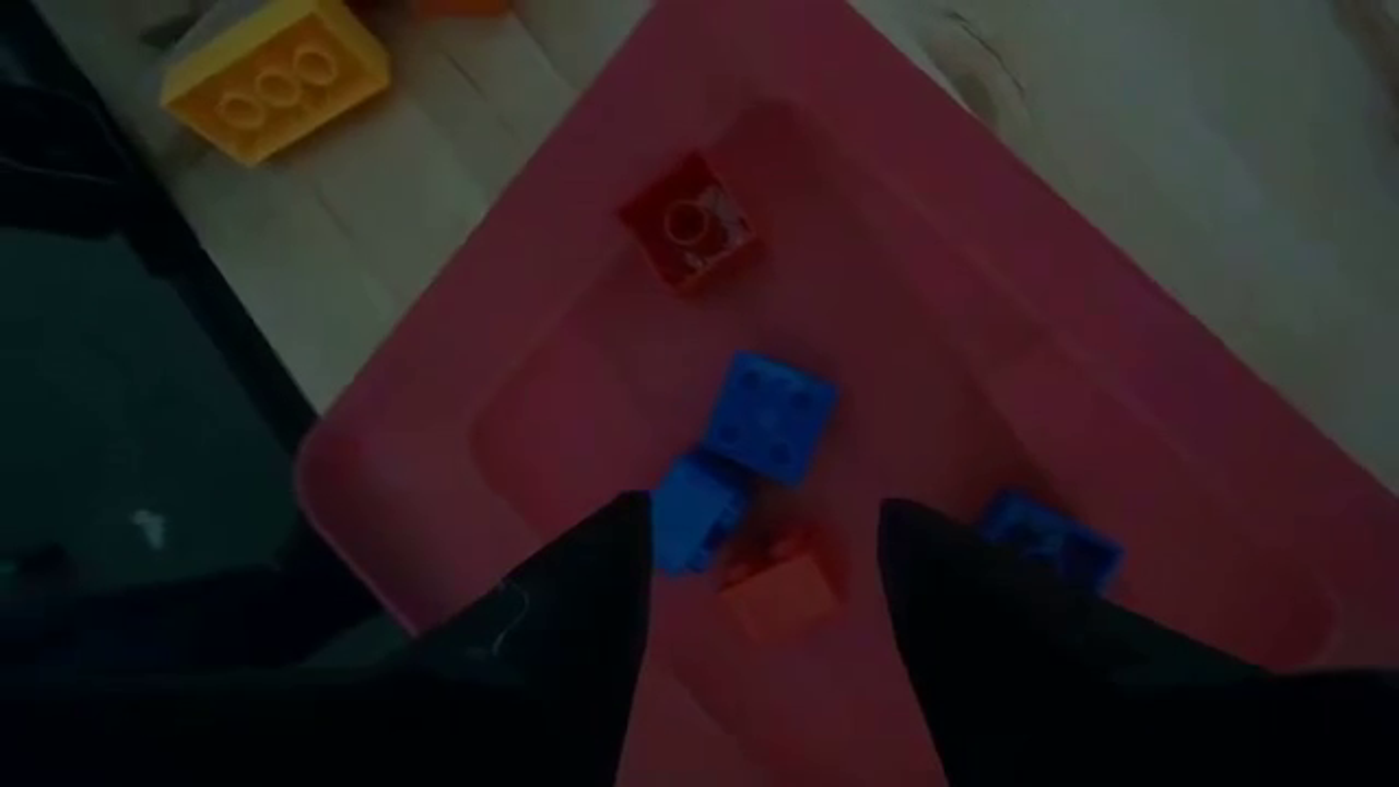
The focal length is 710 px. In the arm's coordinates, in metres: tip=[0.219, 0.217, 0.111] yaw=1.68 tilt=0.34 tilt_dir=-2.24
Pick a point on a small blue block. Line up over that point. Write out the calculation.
Small blue block: at (774, 405)
Spot straight below the gripper: (826, 419)
Gap right in the image ~ -0.015 m
Gap up in the image ~ 0.004 m
Image right, in the arm's axes = (cos(yaw), sin(yaw)) = (cos(1.68), sin(1.68)) = (-0.109, 0.994)
Image up, in the arm's axes = (-sin(yaw), cos(yaw)) = (-0.994, -0.109)
Move = gap right * image right + gap up * image up = -0.015 * (-0.109, 0.994) + 0.004 * (-0.994, -0.109) = (-0.002, -0.015) m
Target = tip + move = (0.219, 0.217) + (-0.002, -0.015) = (0.217, 0.202) m
Length of the move = sqrt((-0.002)**2 + (-0.015)**2) = 0.015 m
Lined up before the move (within 0.02 m)? 0.015 < 0.02, so yes
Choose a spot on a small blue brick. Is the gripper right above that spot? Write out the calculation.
Small blue brick: at (702, 499)
Spot straight below the gripper: (826, 419)
Gap right in the image ~ -0.033 m
Gap up in the image ~ -0.023 m
Image right, in the arm's axes = (cos(yaw), sin(yaw)) = (cos(1.68), sin(1.68)) = (-0.109, 0.994)
Image up, in the arm's axes = (-sin(yaw), cos(yaw)) = (-0.994, -0.109)
Move = gap right * image right + gap up * image up = -0.033 * (-0.109, 0.994) + (-0.023) * (-0.994, -0.109) = (0.026, -0.030) m
Target = tip + move = (0.219, 0.217) + (0.026, -0.030) = (0.245, 0.187) m
Length of the move = sqrt(0.026**2 + (-0.030)**2) = 0.040 m
Lined up (within 0.02 m)? 0.040 >= 0.02, so no
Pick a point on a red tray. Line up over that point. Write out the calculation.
Red tray: at (934, 287)
Spot straight below the gripper: (826, 419)
Gap right in the image ~ 0.030 m
Gap up in the image ~ 0.039 m
Image right, in the arm's axes = (cos(yaw), sin(yaw)) = (cos(1.68), sin(1.68)) = (-0.109, 0.994)
Image up, in the arm's axes = (-sin(yaw), cos(yaw)) = (-0.994, -0.109)
Move = gap right * image right + gap up * image up = 0.030 * (-0.109, 0.994) + 0.039 * (-0.994, -0.109) = (-0.042, 0.026) m
Target = tip + move = (0.219, 0.217) + (-0.042, 0.026) = (0.177, 0.243) m
Length of the move = sqrt((-0.042)**2 + 0.026**2) = 0.049 m
Lined up before the move (within 0.02 m)? 0.049 >= 0.02, so no
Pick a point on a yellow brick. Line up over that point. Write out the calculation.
Yellow brick: at (294, 64)
Spot straight below the gripper: (826, 419)
Gap right in the image ~ -0.171 m
Gap up in the image ~ 0.109 m
Image right, in the arm's axes = (cos(yaw), sin(yaw)) = (cos(1.68), sin(1.68)) = (-0.109, 0.994)
Image up, in the arm's axes = (-sin(yaw), cos(yaw)) = (-0.994, -0.109)
Move = gap right * image right + gap up * image up = -0.171 * (-0.109, 0.994) + 0.109 * (-0.994, -0.109) = (-0.090, -0.182) m
Target = tip + move = (0.219, 0.217) + (-0.090, -0.182) = (0.129, 0.035) m
Length of the move = sqrt((-0.090)**2 + (-0.182)**2) = 0.203 m
Lined up before the move (within 0.02 m)? 0.203 >= 0.02, so no
